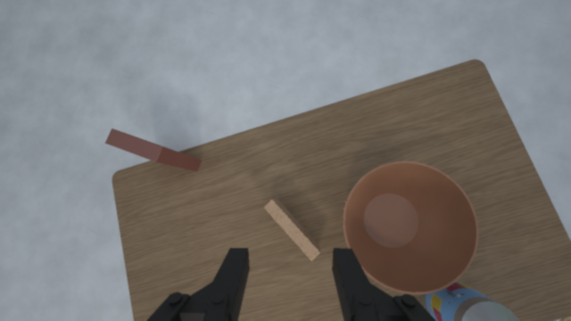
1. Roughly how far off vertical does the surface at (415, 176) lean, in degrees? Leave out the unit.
29
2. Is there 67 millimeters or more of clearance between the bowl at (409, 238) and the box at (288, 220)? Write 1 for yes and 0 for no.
0
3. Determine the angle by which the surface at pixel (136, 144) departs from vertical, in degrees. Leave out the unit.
90
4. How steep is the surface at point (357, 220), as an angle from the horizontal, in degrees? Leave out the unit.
48
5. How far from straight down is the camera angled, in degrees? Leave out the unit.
11
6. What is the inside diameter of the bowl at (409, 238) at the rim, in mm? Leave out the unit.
159
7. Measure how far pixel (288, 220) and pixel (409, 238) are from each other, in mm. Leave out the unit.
190
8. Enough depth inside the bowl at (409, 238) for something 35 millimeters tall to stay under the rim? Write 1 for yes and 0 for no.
1
